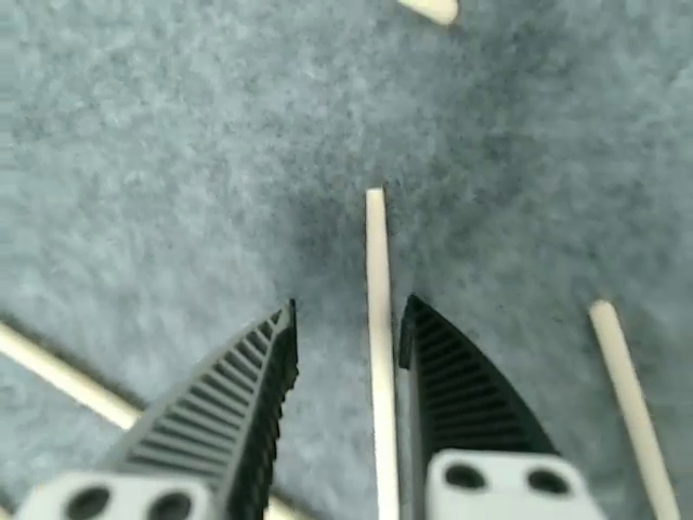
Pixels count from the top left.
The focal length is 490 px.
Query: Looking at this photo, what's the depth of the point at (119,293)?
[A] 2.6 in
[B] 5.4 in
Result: B
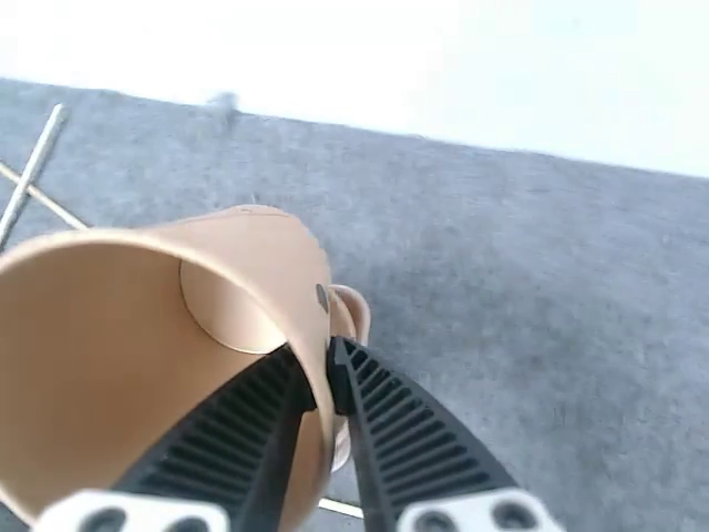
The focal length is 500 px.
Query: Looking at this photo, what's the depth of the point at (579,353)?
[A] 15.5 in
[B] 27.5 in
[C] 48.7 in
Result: A
